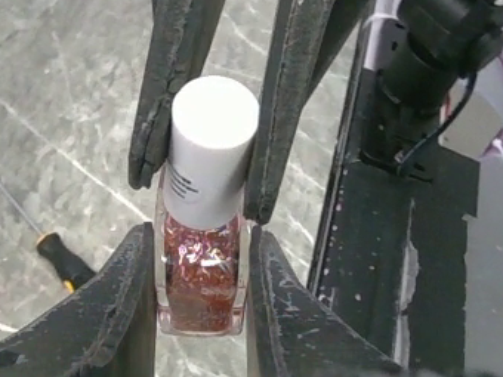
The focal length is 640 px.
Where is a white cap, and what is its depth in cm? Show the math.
Pixel: (213, 104)
Opposite edges: (170, 149), (247, 157)
Span in the image = sqrt((247 - 170)^2 + (157 - 149)^2) = 77 px
Physical span: about 1.3 cm
Depth = focal length * physical span / span in the image = 640 * 1.3 / 77 = 10.8 cm
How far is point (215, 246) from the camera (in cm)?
13.2
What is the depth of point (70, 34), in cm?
55.8
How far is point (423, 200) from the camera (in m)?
0.542
